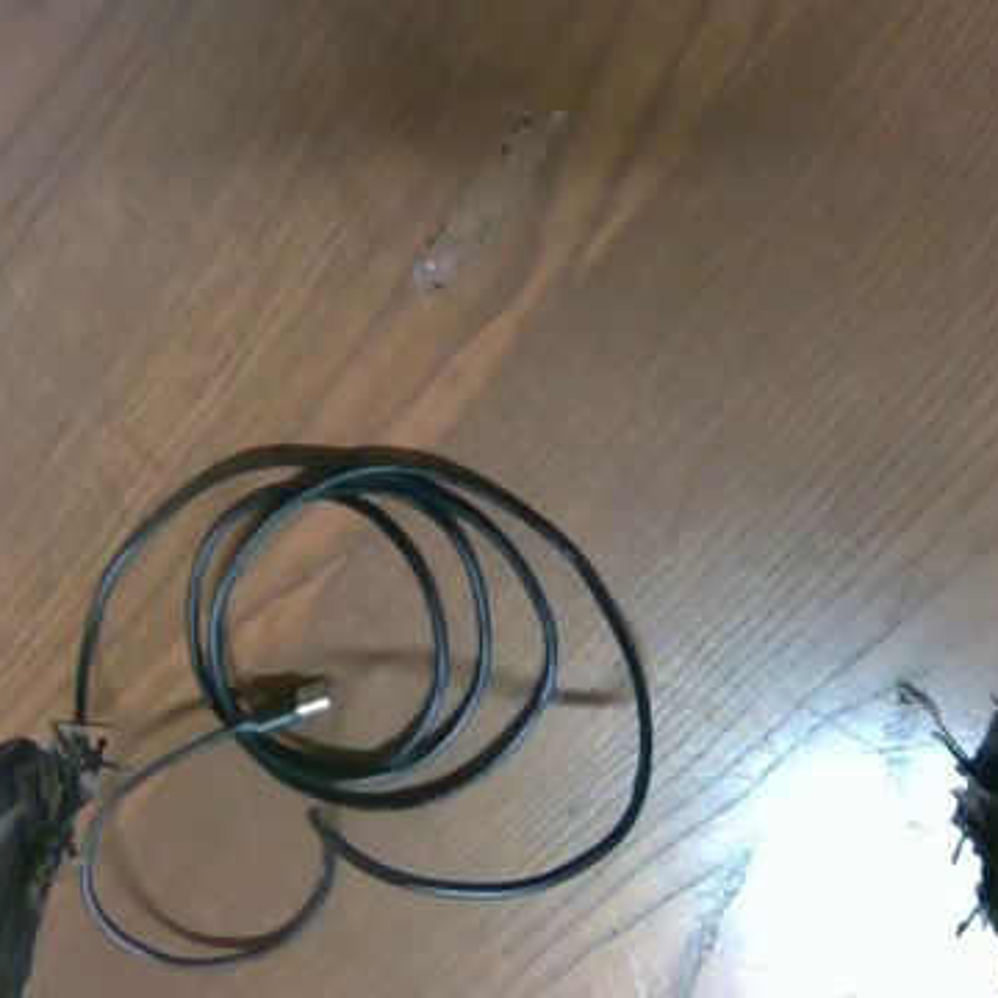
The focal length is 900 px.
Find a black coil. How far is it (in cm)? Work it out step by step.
Position in the image: (350, 777)
Endpoints: (287, 447), (388, 882)
Span in the image = sqrt((388 - 287)^2 + (882 - 447)^2) = 447 px
Actual span: about 17.6 cm
Depth = focal length * actual span / span in the image = 900 * 17.6 / 447 = 35.4 cm
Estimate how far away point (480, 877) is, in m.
0.345
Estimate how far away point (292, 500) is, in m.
0.344
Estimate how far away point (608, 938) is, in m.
0.334
